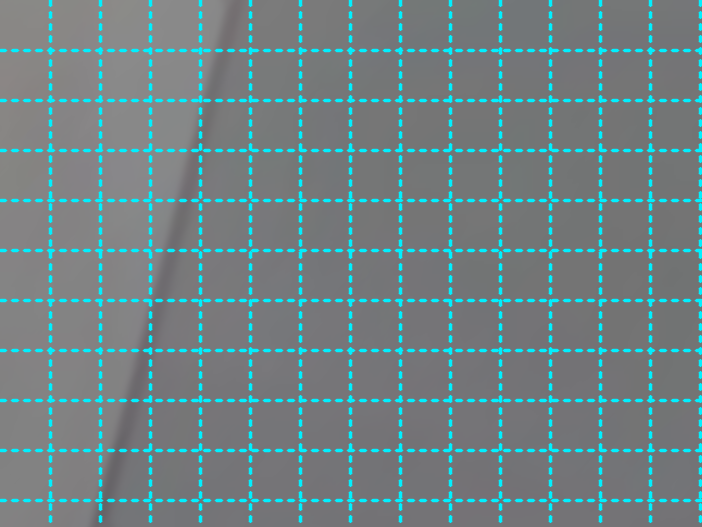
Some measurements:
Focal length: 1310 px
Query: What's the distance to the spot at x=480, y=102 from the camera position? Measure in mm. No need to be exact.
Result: 844
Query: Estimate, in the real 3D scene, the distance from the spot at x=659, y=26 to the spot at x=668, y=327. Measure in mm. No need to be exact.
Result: 194
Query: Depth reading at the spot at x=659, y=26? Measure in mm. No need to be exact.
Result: 833
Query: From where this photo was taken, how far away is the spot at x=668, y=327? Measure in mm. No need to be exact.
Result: 819
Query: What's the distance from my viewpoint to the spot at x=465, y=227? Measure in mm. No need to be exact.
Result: 839
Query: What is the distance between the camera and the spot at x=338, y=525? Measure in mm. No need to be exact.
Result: 832
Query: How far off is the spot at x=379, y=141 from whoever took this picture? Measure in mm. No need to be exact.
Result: 852
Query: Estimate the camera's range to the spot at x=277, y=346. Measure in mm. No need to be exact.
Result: 849
